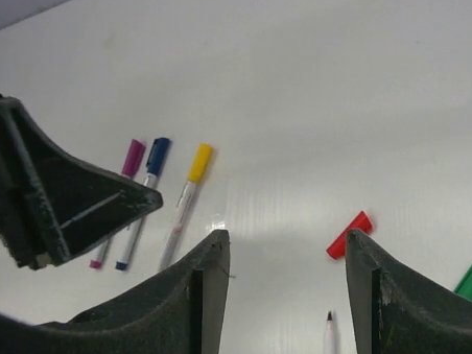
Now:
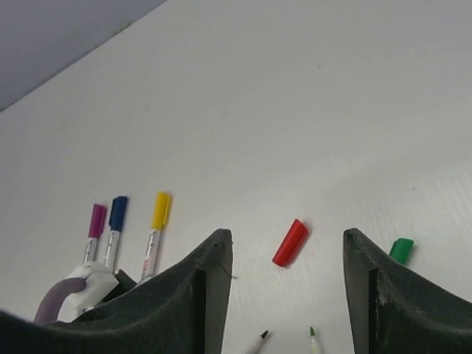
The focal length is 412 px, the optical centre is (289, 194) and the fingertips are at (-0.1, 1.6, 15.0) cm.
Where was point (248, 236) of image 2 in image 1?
[302, 218]
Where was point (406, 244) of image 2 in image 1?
out of view
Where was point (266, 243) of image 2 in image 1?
[323, 231]
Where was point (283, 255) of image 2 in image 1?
[340, 247]
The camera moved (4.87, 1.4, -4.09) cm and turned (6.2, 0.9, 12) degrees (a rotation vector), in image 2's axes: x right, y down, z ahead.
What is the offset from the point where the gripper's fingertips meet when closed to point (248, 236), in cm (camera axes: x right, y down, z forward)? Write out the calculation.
Same point in image 1: (302, 218)
Lens distortion: small
Without the rotation = (302, 218) rotated by (-6.2, -0.9, -12) degrees = (305, 260)
Disparity in x = 305 - 248 = 57 px
Pixels from centre = 305 - 289 = 16 px
Depth = (focal length · move right - pixels from centre · move ahead) / disparity = (412 · 4.87 - 16 · (-4.09)) / 57 = (2006.44 - (-65.44)) / 57 = 2071.88 / 57 = 36.3 cm
Right of the camera = (x - centre x) · depth / focal length = (248 - 289) · 36.3 / 412 = -3.6 cm
Down from the camera = (y - centre y) · depth / focal length = (236 - 194) · 36.3 / 412 = 3.7 cm
Offset = (right, down, depth) - fingertips = (-3.6, 3.7, 36.3) - (-0.1, 1.6, 15.0) = (-3.5, 2.1, 21.3) cm
If I closed now, would that point be between the fingertips? no
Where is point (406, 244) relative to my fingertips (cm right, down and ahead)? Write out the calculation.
Same point in image 1: out of view, so can't triangulate
Depth by eye ≈ 29.6 cm
Right of the camera = (x - centre x) · depth / focal length = (406 - 289) · 29.6 / 412 = 8.4 cm
Down from the camera = (y - centre y) · depth / focal length = (244 - 194) · 29.6 / 412 = 3.6 cm
Offset = (right, down, depth) - fingertips = (8.4, 3.6, 29.6) - (-0.1, 1.6, 15.0) = (8.5, 2.0, 14.6) cm
If I closed now, would that point be between the fingertips? no
